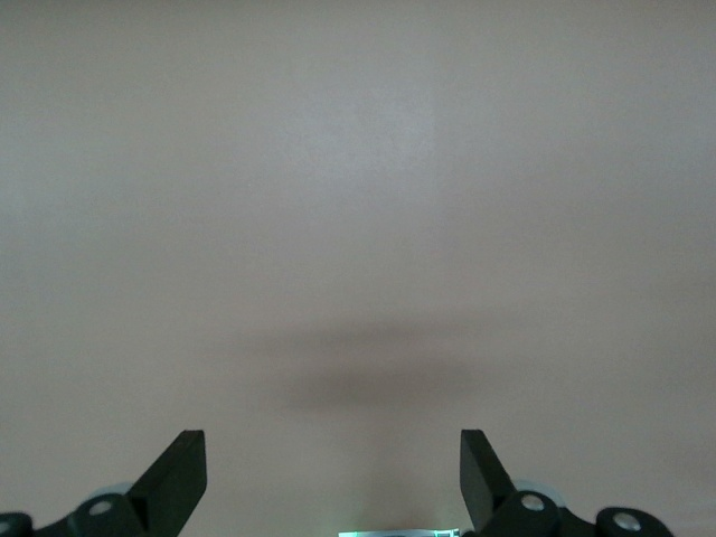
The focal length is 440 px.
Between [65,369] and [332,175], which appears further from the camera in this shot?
[65,369]

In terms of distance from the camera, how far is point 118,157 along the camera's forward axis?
625 mm

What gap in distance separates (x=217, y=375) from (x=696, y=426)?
2.426 feet

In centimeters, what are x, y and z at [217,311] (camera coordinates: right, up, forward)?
(-21.7, -5.8, 65.4)

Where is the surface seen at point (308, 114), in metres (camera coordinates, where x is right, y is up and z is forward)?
(-0.075, 0.224, 0.610)

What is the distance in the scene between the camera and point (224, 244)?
63.9 centimetres

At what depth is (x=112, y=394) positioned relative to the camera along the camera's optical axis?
0.678m

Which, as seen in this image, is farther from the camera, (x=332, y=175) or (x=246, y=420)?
(x=246, y=420)

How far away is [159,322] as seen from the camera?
2.163 ft

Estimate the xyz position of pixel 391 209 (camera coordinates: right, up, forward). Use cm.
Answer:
(4.2, 9.2, 62.5)

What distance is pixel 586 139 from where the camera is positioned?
23.78 inches

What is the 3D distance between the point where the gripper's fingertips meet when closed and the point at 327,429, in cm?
54.4

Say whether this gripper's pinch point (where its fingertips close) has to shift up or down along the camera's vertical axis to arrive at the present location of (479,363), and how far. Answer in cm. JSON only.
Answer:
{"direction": "down", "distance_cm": 7.3}

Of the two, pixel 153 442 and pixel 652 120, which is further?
pixel 153 442

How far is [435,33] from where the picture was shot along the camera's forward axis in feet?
1.934

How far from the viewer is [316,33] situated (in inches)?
23.38

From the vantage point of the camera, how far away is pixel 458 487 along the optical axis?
683mm

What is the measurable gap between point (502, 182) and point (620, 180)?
0.546 feet

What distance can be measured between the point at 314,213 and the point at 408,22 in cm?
29.0

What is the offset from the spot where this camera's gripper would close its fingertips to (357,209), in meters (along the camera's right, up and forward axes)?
(0.005, 0.154, 0.462)

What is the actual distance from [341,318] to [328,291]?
1.78 inches

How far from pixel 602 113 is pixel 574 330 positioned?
31.1cm

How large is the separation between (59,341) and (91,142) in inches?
12.18

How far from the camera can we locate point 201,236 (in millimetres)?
638

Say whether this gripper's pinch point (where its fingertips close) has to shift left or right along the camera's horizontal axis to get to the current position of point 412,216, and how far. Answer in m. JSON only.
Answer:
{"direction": "right", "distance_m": 0.083}
